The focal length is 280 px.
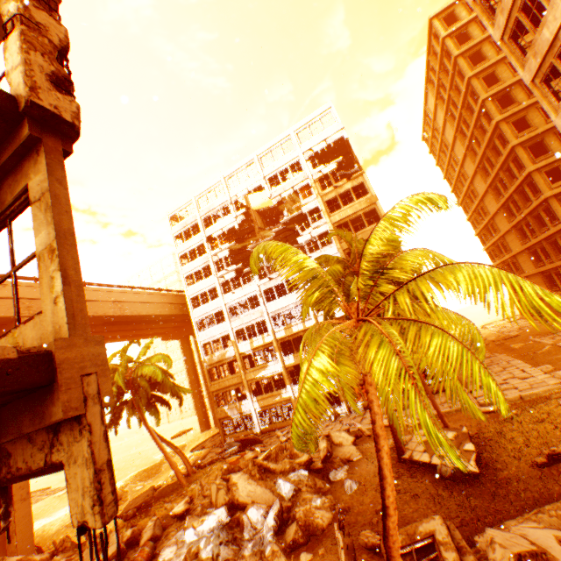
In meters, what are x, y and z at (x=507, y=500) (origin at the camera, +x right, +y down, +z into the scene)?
(7.81, 7.60, 9.66)

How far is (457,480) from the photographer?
1142cm

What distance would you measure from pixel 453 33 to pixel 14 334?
148 feet

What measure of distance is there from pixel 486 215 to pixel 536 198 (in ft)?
47.9

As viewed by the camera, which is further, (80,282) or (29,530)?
(29,530)

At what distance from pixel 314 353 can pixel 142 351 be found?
2373 centimetres

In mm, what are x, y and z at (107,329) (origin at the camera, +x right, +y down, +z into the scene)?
(-20579, 5783, 33344)

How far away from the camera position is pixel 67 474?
8.09 ft

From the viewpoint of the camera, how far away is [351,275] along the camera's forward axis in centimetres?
1482

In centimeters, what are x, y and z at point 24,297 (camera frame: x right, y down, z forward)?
(-2085, 139, 2281)

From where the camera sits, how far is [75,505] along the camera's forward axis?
7.80 ft

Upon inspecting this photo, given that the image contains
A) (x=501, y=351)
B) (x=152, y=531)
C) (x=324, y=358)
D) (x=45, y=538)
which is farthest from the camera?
(x=501, y=351)

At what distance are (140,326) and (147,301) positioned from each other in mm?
5714

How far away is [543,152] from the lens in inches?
1230

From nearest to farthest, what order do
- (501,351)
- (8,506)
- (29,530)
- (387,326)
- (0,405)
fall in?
(0,405) → (8,506) → (387,326) → (29,530) → (501,351)

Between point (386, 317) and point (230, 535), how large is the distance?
1090 cm

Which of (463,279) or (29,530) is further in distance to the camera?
(29,530)

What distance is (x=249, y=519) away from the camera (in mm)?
11414

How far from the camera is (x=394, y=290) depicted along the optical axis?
221 inches

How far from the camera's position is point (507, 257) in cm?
3988

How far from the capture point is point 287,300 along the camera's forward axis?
2991 centimetres

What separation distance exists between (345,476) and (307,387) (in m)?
12.5

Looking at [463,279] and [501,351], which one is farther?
[501,351]
